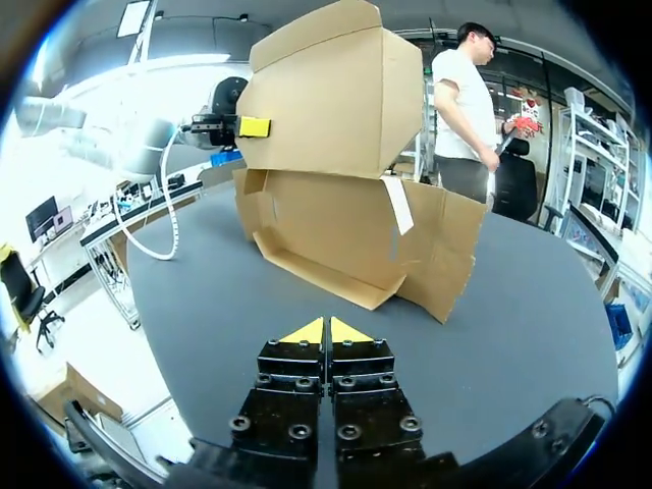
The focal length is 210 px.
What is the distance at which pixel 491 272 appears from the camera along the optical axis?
0.258 metres

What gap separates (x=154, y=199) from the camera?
98.2 centimetres

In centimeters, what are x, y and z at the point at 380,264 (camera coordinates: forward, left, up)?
(23.9, -5.9, -2.2)

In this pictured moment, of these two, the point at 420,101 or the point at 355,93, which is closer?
the point at 420,101

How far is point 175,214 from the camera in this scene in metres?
0.588

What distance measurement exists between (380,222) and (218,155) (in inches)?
93.80

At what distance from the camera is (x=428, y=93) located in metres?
1.928

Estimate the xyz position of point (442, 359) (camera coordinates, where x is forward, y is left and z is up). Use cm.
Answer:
(16.0, -10.7, -10.7)

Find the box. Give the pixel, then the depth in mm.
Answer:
(341, 229), 255 mm

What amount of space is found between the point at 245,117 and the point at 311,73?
3.83 inches

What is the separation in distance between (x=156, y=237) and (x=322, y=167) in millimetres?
518

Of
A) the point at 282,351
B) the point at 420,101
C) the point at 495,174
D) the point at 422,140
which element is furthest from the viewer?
the point at 422,140

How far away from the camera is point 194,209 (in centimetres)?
60.4

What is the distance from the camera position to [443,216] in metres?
0.166

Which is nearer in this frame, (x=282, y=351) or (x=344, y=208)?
(x=282, y=351)

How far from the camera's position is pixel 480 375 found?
0.435 ft

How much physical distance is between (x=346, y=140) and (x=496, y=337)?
0.819 feet

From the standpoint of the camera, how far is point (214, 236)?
16.15 inches
